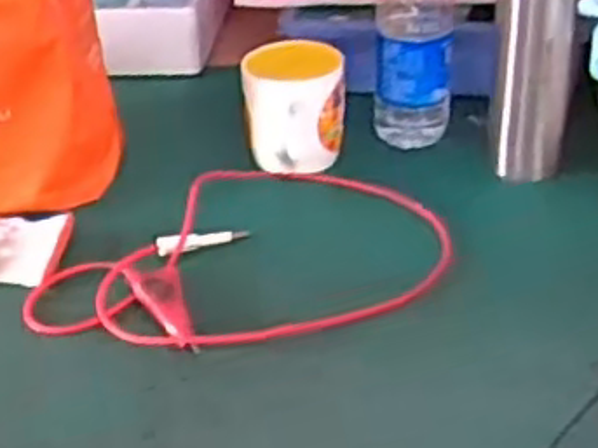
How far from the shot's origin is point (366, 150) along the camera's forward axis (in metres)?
0.945

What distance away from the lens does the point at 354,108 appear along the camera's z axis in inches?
37.94

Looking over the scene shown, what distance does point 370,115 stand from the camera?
95.6 cm

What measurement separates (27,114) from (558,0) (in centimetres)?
40.9

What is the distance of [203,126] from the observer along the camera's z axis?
3.438 ft

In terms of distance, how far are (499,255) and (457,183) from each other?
0.080m

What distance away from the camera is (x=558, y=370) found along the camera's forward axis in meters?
0.696

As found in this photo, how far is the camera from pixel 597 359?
0.704m

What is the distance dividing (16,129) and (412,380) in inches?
14.10

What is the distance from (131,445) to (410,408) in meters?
0.175

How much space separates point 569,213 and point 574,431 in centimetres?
26.9

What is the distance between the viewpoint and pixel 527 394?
67.1 centimetres

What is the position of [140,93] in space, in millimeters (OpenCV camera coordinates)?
(-158, -130, 1044)

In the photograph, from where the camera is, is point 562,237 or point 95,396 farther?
point 562,237

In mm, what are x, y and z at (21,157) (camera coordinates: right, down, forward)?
(-219, -52, 822)

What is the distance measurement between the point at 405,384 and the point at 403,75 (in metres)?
0.303

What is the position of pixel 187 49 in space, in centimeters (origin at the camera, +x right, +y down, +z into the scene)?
(-11.0, -17.1, 103.6)

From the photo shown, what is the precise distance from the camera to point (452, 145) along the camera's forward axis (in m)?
0.928

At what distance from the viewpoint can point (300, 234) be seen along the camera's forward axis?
884 millimetres
